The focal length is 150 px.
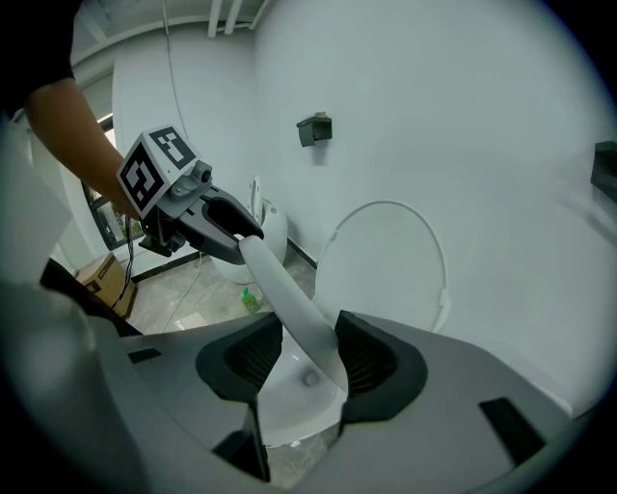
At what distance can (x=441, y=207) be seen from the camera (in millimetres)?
376

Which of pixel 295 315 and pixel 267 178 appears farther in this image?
pixel 267 178

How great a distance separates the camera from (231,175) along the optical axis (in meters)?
1.43

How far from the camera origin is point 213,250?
0.494 feet

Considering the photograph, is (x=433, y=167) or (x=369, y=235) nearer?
(x=369, y=235)

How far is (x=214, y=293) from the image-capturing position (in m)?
1.11

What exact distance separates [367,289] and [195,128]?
194.2cm

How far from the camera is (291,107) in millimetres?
784

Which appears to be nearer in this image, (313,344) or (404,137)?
(313,344)

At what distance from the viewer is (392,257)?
0.28m

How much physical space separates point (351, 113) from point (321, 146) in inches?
10.07

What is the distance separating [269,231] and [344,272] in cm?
77.3

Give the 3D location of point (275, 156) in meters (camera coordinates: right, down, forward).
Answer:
(-0.318, -0.803, 1.221)

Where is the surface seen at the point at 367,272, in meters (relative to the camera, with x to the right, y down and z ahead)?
(0.140, 0.070, 0.336)

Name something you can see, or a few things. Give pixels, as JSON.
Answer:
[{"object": "seat", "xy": [289, 300]}]

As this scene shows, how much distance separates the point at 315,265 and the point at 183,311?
1225 mm

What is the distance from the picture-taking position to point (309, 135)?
24.74 inches

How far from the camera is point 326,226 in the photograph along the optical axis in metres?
0.97
